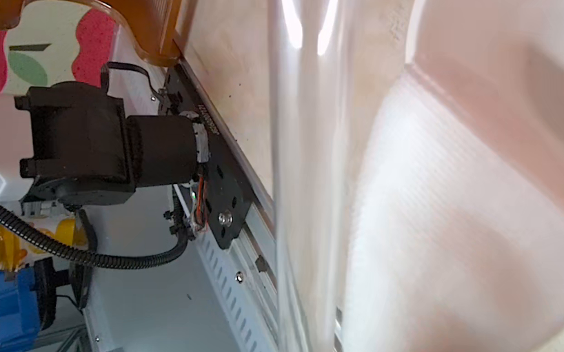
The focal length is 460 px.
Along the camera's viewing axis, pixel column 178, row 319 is 56.2 cm out.
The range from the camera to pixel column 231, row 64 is 42.7 cm.
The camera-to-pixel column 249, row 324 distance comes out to 42.6 cm.
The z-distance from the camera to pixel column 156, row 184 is 44.9 cm.
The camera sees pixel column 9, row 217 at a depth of 40.1 cm.
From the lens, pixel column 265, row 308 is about 39.9 cm away.
